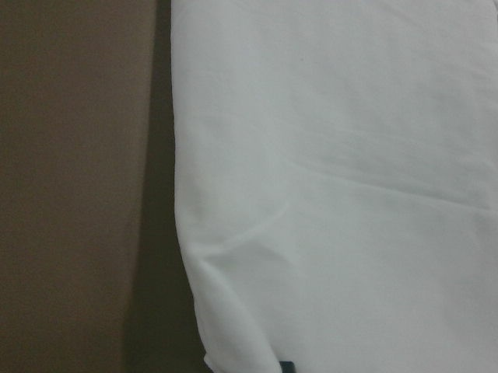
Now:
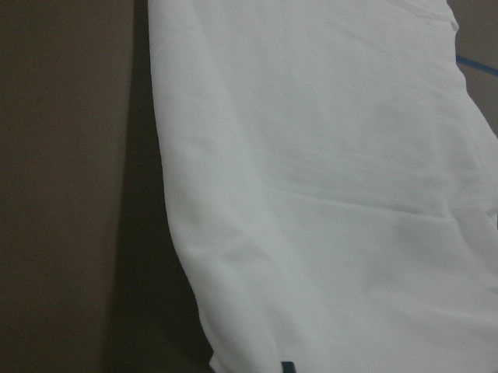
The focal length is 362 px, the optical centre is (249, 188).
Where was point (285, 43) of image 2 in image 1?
[319, 15]
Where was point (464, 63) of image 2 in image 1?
out of view
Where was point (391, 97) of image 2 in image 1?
[432, 77]
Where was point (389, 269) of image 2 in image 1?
[432, 263]
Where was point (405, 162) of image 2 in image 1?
[447, 147]
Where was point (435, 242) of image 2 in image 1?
[480, 236]
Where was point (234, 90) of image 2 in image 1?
[265, 62]
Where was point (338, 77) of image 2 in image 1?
[375, 53]
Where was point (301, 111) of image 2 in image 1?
[337, 88]
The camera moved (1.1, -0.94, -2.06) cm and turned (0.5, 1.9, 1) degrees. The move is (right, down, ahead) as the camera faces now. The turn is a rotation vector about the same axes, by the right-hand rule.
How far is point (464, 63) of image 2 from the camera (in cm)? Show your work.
Same point in image 1: out of view, so can't triangulate
Estimated depth: about 39.2 cm
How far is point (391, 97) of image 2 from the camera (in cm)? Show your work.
Same point in image 1: (432, 77)
Lens distortion: small
With the camera's turn undone = (432, 77) rotated by (-0.5, -1.9, -1) degrees = (415, 79)
Disparity in x = 415 - 391 = 24 px
Pixels from centre = 415 - 249 = 166 px
Depth = (focal length * move right - pixels from centre * move ahead) / disparity = (362 * 1.1 - 166 * (-2.06)) / 24 = (398.2 - (-341.96)) / 24 = 740.16 / 24 = 30.8 cm
